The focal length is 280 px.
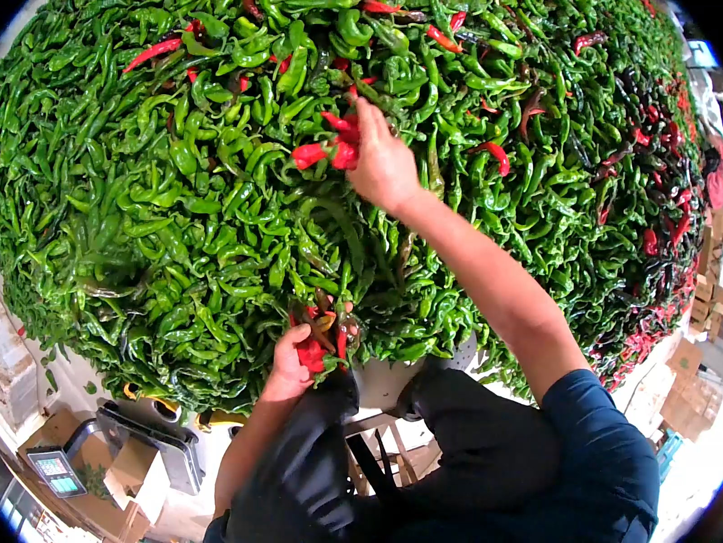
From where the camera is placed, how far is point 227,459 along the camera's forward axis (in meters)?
0.31

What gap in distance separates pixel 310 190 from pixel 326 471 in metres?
0.43

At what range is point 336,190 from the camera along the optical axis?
1.481 ft

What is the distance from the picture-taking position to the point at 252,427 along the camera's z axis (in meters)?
0.34

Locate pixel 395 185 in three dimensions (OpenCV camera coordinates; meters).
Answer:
(0.042, -0.106, 0.330)

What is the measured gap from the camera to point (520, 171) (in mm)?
469

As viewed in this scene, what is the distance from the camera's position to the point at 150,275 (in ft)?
1.26

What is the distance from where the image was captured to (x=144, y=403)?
1.579 ft

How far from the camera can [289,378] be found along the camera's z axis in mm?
387

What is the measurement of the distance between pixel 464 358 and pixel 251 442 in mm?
476

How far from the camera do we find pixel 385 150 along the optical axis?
0.33 meters

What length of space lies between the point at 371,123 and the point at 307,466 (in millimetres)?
408

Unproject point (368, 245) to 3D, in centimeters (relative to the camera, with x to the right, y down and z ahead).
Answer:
(1.3, -4.6, 48.4)

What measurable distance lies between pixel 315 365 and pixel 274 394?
8.9 centimetres

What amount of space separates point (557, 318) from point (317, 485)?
1.044 feet

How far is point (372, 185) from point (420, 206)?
6.6 cm

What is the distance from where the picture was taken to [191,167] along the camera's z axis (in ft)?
1.07

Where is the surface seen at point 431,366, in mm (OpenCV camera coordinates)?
(161, 216, 594)
